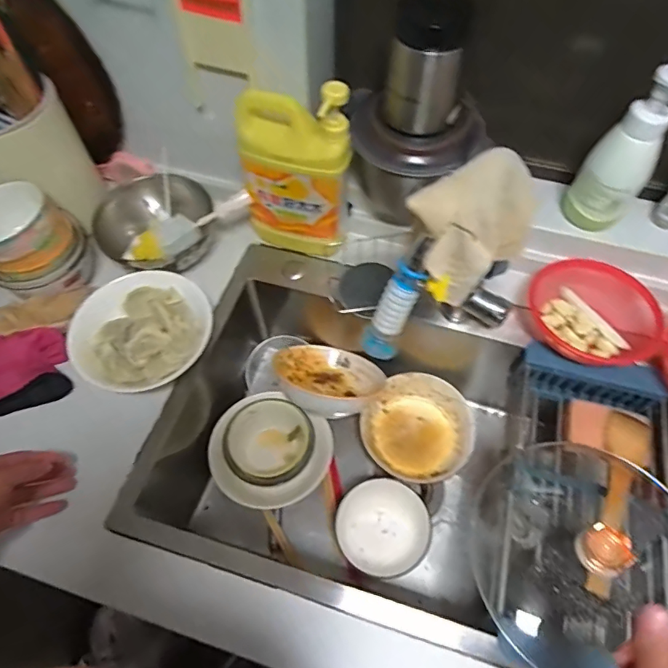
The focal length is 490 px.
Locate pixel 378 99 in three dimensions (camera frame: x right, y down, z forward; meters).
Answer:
(0.056, -0.296, 0.616)

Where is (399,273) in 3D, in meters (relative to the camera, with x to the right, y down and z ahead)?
(0.059, -0.055, 0.440)

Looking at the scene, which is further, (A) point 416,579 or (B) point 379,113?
(A) point 416,579

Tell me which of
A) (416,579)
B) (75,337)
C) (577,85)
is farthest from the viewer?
(577,85)

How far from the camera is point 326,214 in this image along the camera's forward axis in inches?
26.41

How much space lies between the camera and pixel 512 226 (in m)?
0.49

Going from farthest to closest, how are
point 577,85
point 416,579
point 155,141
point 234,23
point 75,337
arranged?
point 577,85 → point 155,141 → point 416,579 → point 75,337 → point 234,23

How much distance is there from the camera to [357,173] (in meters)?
0.68

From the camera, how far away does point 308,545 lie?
2.289ft

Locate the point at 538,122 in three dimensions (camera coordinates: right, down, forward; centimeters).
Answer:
(38.3, -39.6, 91.4)

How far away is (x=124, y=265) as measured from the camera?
669 millimetres

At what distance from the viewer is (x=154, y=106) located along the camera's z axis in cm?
70.2

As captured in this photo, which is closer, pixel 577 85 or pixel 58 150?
pixel 58 150

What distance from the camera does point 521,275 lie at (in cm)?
74.7

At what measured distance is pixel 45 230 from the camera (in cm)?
59.4

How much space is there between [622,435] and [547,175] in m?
0.37

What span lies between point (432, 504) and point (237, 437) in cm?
32.4

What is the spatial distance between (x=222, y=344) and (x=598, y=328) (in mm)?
561

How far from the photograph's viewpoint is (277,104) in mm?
575

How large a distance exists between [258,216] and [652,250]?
57.1cm

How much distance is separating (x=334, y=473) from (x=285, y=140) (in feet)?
1.53

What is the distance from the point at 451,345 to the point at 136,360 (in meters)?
0.48
